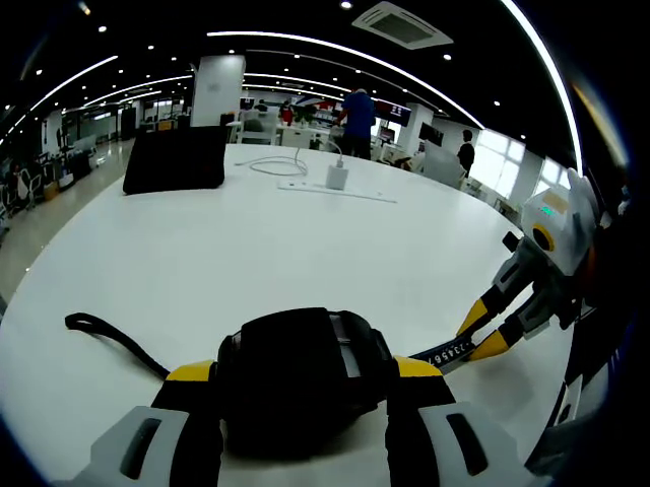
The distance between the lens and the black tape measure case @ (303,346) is 2.7 in.
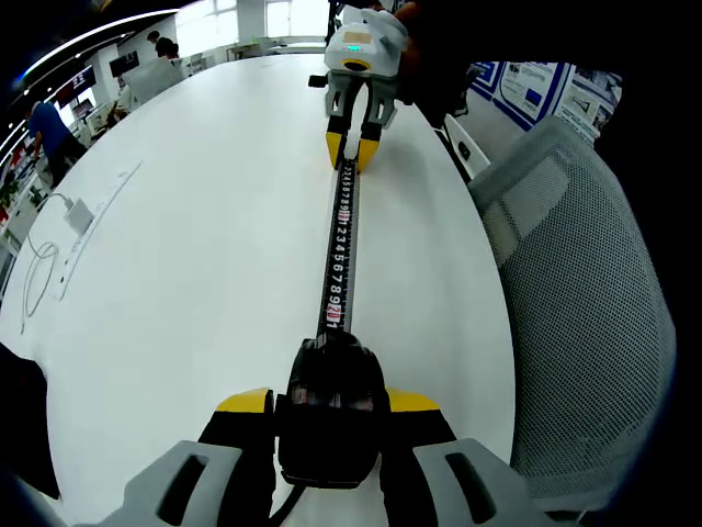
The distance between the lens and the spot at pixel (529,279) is 8.1 in.
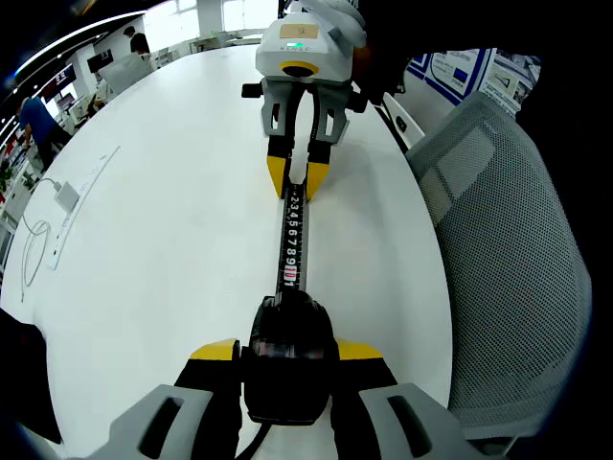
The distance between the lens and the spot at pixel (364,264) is 7.7 in.
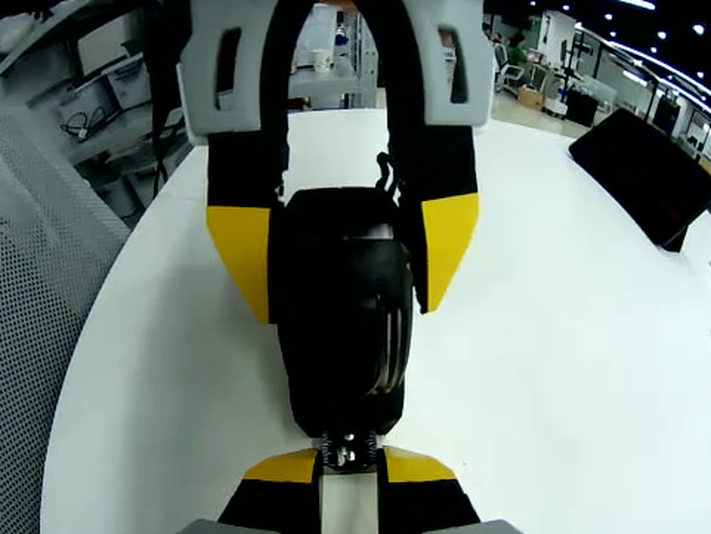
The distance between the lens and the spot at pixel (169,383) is 5.4 in.
